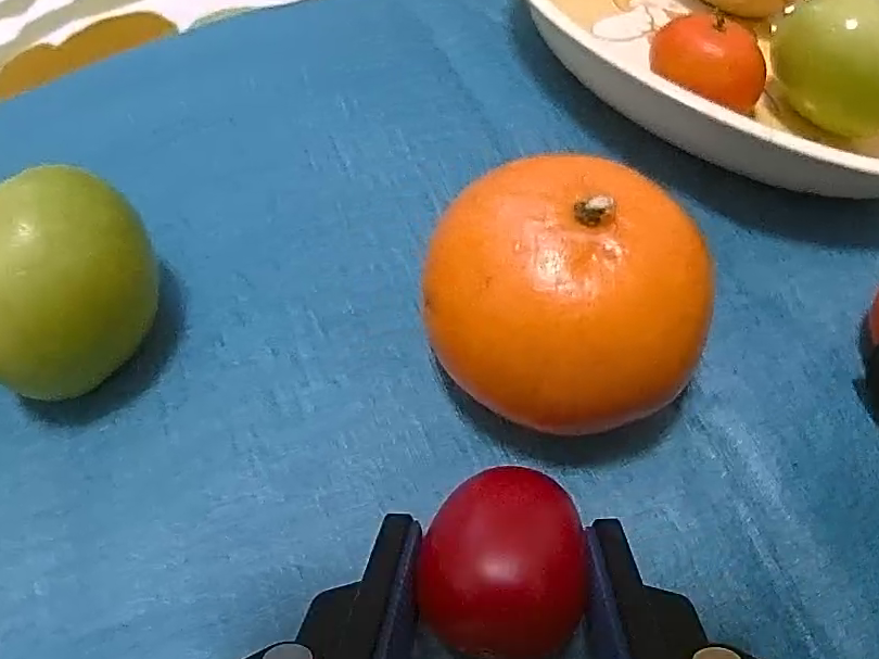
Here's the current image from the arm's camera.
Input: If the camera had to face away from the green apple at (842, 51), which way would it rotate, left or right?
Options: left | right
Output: left
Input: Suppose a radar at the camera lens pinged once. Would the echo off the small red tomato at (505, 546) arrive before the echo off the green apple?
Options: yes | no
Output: yes
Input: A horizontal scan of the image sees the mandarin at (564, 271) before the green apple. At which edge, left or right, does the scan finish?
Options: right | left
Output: right
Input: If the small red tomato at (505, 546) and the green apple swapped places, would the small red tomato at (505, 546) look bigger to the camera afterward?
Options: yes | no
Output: no
